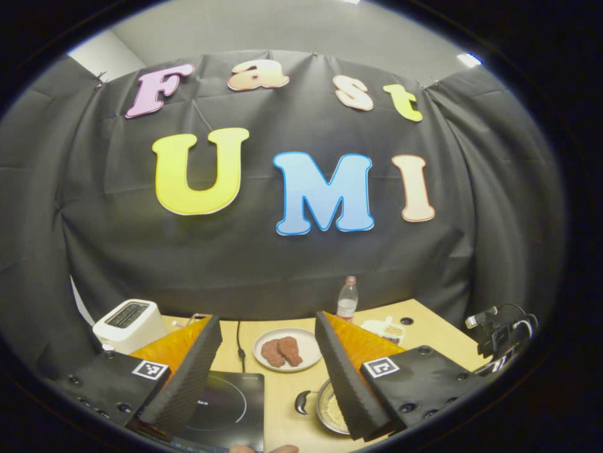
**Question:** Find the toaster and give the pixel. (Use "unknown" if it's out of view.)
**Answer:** (125, 324)

